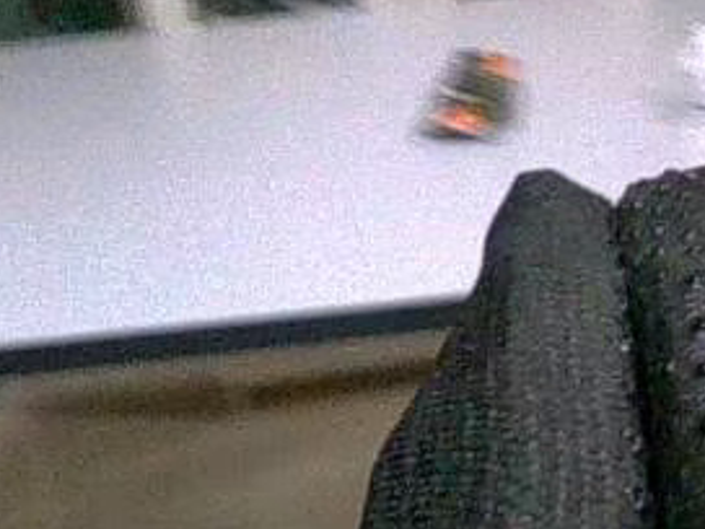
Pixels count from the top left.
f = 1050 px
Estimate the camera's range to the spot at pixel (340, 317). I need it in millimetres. About 478 mm from the camera.
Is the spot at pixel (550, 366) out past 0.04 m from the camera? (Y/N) Y
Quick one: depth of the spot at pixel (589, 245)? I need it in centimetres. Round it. Roughly 8 cm.
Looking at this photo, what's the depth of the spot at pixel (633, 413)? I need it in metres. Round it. I'd say 0.07 m.
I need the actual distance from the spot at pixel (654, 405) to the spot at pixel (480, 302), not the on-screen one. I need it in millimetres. ~15 mm
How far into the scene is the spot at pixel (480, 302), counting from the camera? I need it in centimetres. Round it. I'd estimate 8 cm.
